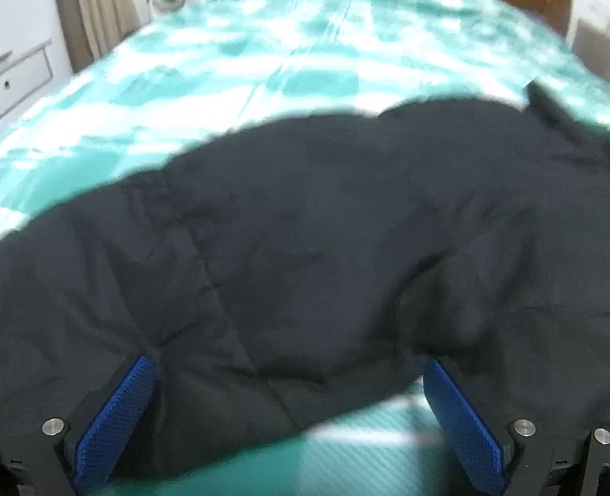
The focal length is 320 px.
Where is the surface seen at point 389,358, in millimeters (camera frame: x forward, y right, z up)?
(123, 34, -44)

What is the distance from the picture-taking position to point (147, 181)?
6.99 inches

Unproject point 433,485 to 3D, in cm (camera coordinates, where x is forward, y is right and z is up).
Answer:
(9.4, 5.1, -9.0)

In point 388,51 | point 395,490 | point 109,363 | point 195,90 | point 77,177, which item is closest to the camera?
point 395,490

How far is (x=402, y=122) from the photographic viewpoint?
0.761ft

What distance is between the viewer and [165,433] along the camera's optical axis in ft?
0.329

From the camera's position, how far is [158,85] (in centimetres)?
34.3

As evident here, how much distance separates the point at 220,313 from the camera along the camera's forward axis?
13.1 centimetres

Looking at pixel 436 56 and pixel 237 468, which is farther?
pixel 436 56

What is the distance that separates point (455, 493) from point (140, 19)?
2.453 meters

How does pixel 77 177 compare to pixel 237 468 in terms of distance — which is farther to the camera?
pixel 77 177

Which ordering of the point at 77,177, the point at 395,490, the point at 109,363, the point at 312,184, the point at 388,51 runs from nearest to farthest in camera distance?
the point at 395,490 → the point at 109,363 → the point at 312,184 → the point at 77,177 → the point at 388,51

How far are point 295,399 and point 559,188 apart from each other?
0.236 meters

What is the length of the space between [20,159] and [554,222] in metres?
0.482

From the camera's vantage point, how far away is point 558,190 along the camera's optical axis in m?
0.188

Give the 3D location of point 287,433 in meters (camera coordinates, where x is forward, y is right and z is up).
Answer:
(0.107, -0.006, -0.068)

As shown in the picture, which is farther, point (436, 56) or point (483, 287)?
point (436, 56)

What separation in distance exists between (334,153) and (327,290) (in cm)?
9.0

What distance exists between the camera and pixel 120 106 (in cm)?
30.5

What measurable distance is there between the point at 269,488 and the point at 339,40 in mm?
609

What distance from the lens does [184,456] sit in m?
0.097

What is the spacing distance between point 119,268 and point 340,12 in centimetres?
94.5

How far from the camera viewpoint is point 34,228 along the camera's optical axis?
152 millimetres
